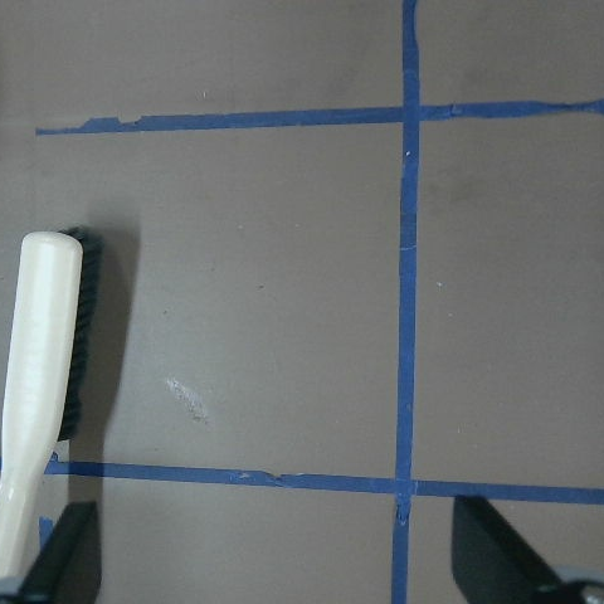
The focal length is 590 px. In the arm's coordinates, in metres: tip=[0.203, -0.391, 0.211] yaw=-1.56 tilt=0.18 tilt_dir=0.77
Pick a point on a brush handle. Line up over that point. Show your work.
Brush handle: at (44, 315)
Going straight down, the gripper lands at: (291, 397)
Gap right in the picture ≈ -0.141 m
Gap up in the picture ≈ 0.058 m
Picture right, in the arm's axes = (cos(yaw), sin(yaw)) = (cos(-1.56), sin(-1.56)) = (0.011, -1.000)
Picture up, in the arm's axes = (-sin(yaw), cos(yaw)) = (1.000, 0.011)
Move = gap right × picture right + gap up × picture up = -0.141 × (0.011, -1.000) + 0.058 × (1.000, 0.011) = (0.056, 0.142) m
Target = tip + move = (0.203, -0.391) + (0.056, 0.142) = (0.259, -0.249) m
Distance to move = √(0.056² + 0.142²) = 0.153 m
Lined up before the move (within 0.02 m)? 0.153 ≥ 0.02, so no
